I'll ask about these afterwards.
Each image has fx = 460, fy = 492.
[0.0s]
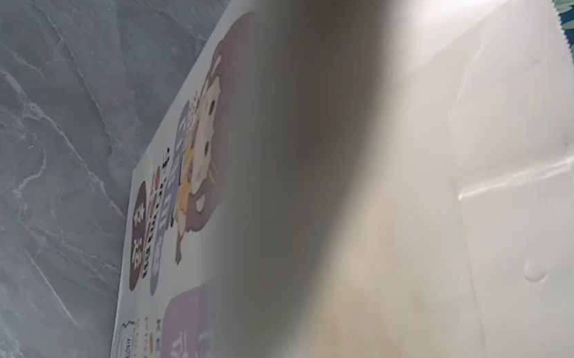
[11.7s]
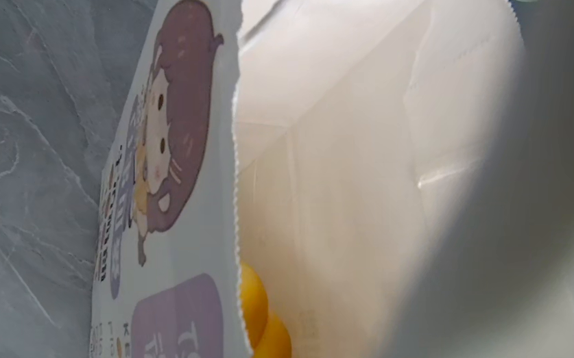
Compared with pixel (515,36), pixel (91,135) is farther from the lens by eighteen centimetres.
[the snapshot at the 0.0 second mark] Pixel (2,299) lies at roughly thirty centimetres from the camera.
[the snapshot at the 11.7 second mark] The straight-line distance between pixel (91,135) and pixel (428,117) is twenty-seven centimetres.
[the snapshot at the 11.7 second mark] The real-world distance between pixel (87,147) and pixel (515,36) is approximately thirty centimetres.
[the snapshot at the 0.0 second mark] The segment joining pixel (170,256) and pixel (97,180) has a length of twenty centimetres.
